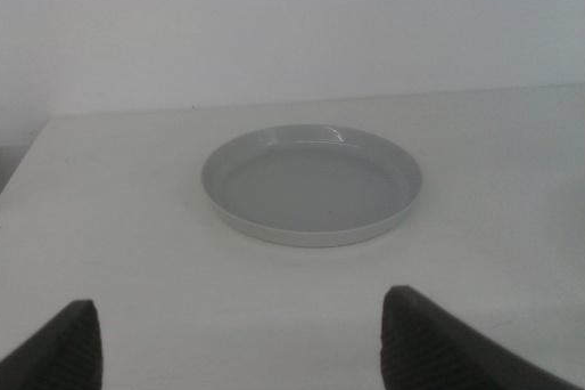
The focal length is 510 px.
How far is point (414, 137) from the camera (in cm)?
53.8
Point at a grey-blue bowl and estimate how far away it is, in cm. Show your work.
Location: (312, 181)
Opposite edges: (204, 185), (420, 185)
Span in pixels = 420 − 204 = 216 px
True span ≈ 18.2 cm
Depth = focal length × true span ÷ span in pixels = 510 × 18.2 ÷ 216 = 43.0 cm
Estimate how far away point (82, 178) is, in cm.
50.3
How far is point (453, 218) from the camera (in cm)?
41.1
